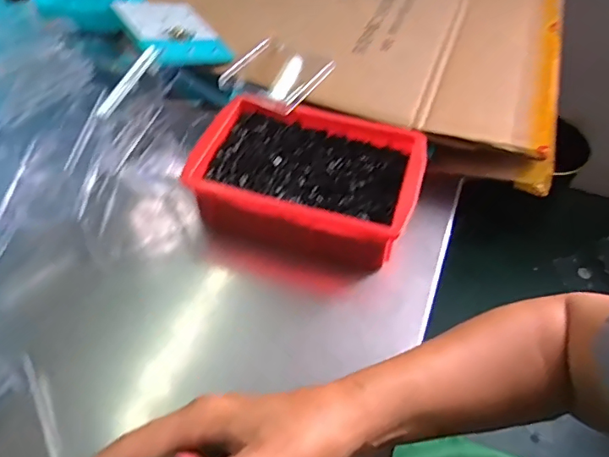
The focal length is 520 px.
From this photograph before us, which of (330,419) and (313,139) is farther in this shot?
(313,139)

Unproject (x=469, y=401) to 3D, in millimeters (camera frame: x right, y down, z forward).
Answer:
(101, 104, 329)

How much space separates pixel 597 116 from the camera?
4.301 feet

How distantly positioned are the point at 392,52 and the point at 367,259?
26.4 cm

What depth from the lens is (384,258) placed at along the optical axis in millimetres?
467

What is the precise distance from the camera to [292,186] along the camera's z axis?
19.26 inches

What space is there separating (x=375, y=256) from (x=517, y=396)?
0.554 feet

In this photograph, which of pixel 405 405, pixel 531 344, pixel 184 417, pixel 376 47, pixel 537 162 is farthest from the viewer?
pixel 376 47

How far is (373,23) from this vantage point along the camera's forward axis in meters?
0.631

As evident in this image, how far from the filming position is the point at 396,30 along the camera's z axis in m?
0.621

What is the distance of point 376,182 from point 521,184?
0.472ft

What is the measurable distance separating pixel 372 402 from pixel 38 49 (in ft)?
1.537

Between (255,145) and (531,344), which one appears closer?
(531,344)

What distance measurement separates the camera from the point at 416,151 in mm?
490

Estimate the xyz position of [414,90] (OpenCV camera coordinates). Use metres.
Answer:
(0.119, -0.150, 0.555)

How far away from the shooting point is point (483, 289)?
4.834 feet

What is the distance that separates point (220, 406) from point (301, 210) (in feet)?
0.657

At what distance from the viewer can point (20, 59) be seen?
0.513 metres

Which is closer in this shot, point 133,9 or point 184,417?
point 184,417

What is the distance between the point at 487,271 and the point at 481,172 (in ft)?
3.294

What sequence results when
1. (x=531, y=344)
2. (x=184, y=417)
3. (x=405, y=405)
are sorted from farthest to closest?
(x=531, y=344) → (x=405, y=405) → (x=184, y=417)

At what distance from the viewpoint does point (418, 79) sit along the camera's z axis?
22.09 inches

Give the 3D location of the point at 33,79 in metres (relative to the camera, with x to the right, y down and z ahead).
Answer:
(-0.268, -0.148, 0.507)
